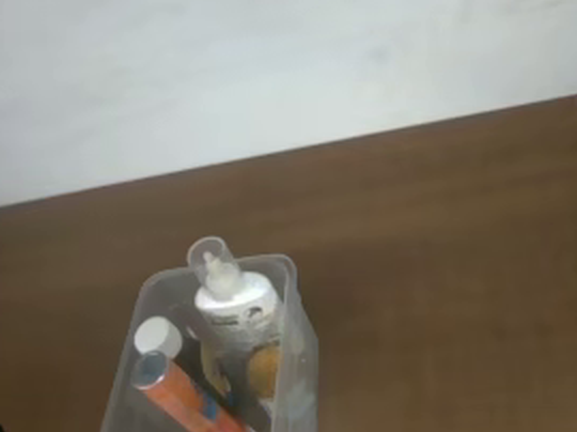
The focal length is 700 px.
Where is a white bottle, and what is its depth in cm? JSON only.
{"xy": [236, 296], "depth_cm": 52.7}
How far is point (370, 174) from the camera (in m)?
0.719
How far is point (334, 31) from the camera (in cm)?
66.3
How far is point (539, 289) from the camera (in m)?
0.573
